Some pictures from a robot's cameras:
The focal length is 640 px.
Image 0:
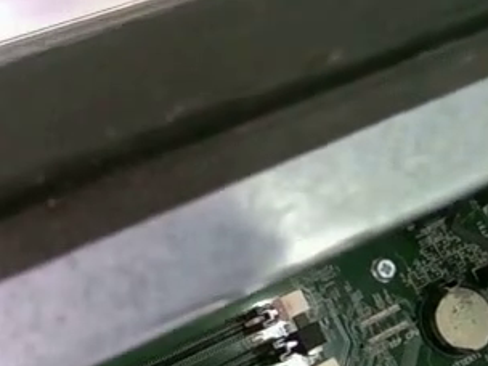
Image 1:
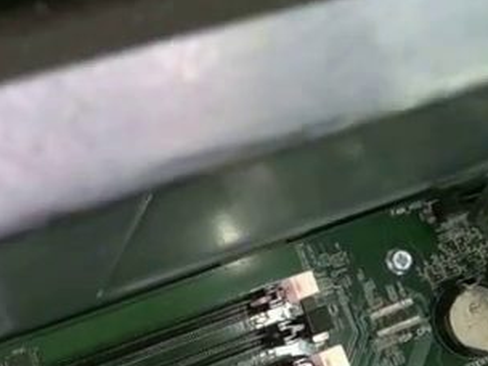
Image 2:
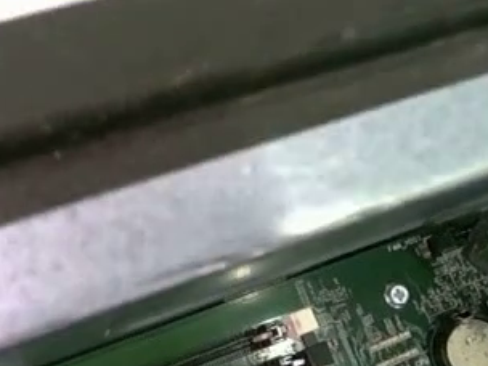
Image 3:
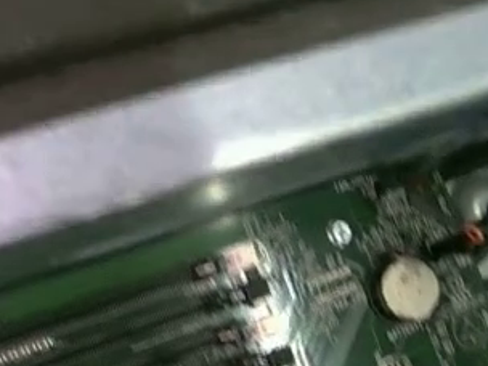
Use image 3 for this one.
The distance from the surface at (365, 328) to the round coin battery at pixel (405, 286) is 0.7 inches.
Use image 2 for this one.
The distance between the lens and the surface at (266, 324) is 7.4 inches.
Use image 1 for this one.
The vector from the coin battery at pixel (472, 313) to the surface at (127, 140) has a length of 7.4 inches.
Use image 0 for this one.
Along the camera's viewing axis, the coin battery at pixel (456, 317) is 8.1 inches out.
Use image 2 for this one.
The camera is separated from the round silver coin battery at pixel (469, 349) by 8.0 inches.
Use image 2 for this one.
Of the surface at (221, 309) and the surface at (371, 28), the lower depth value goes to the surface at (371, 28).
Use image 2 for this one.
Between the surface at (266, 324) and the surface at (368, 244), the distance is 1.7 inches.
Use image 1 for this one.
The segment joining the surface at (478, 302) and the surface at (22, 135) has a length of 7.6 inches.
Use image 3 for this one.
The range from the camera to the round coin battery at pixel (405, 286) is 8.3 inches.
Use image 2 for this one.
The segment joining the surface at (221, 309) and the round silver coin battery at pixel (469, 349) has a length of 3.0 inches.
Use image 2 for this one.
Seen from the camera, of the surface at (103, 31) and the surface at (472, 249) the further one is the surface at (472, 249).
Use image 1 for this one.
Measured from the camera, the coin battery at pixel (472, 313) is 7.8 inches away.
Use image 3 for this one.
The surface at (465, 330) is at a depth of 8.7 inches.
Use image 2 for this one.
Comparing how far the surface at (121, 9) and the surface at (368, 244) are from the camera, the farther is the surface at (368, 244).
